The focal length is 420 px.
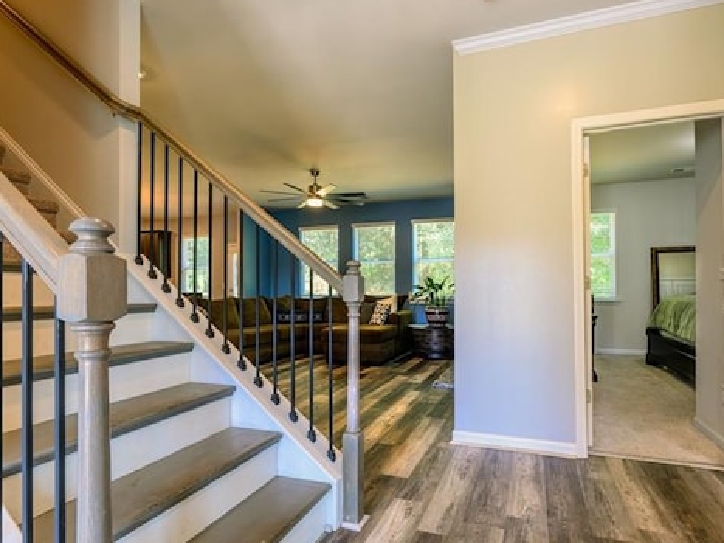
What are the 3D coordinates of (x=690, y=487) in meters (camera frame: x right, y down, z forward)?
(1.62, 1.07, 1.90)

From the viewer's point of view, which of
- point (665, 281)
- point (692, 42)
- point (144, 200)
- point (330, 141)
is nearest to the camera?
point (692, 42)

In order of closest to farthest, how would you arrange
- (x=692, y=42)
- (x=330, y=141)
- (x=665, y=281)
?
(x=692, y=42)
(x=330, y=141)
(x=665, y=281)

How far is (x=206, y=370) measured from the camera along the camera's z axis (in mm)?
1950

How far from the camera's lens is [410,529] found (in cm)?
167

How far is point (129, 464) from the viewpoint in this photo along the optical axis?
4.68 feet

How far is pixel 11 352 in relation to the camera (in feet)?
5.19

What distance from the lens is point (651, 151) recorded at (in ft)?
14.9

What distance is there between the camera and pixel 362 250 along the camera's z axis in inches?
304

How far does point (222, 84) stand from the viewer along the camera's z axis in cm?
341

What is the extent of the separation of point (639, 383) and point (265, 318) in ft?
15.8

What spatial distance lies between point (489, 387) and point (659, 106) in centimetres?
189

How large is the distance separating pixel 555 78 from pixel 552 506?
2359 mm

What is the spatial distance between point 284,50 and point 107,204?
1495mm

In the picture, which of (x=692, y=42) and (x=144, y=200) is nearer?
(x=692, y=42)

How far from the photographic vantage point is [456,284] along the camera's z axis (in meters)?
2.72

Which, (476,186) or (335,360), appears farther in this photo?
(335,360)

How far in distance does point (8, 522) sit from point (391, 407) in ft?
8.77

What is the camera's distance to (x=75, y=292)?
0.68 m

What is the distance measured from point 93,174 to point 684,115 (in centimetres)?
329

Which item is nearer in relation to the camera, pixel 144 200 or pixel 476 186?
pixel 476 186

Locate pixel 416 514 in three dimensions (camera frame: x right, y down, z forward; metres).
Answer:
(0.24, 1.07, 1.79)

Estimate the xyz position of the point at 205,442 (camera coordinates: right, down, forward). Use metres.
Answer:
(-0.61, 0.68, 1.67)
